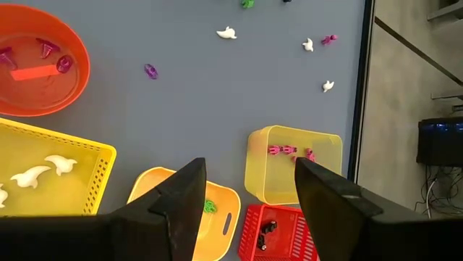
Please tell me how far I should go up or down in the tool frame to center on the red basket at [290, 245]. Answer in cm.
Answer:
Down by 31.8 centimeters
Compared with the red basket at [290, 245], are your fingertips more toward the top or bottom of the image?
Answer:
Top
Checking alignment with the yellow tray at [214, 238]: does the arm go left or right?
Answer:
Left
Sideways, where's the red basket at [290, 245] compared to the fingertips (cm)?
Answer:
Right by 10.7 centimeters
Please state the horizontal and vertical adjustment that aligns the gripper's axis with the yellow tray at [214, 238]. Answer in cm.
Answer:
Left by 3.5 centimeters / down by 22.2 centimeters
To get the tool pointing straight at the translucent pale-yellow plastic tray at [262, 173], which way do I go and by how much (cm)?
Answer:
Right by 4.0 centimeters / down by 13.8 centimeters
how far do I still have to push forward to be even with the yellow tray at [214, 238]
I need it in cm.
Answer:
18.0 centimeters
